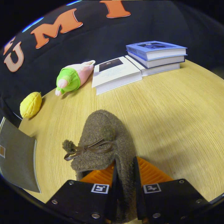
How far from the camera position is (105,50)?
557 mm

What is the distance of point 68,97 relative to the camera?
0.423 metres

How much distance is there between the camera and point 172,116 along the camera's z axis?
17.8 cm

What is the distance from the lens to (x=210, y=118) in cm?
13.6

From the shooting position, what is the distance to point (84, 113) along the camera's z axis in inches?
11.58

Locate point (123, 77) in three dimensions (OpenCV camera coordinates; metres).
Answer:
(0.032, -0.122, 0.302)

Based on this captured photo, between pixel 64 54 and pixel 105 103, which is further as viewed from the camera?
pixel 64 54

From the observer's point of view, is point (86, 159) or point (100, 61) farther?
point (100, 61)

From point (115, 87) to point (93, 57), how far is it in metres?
0.440

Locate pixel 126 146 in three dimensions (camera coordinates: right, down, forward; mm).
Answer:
(18, 53, 127)

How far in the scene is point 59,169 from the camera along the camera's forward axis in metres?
0.191

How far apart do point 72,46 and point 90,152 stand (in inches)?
27.92

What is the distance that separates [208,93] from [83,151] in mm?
313

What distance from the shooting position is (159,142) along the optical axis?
0.512ft

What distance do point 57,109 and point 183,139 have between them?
440 mm

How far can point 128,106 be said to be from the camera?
245 mm

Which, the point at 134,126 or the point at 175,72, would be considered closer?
the point at 134,126
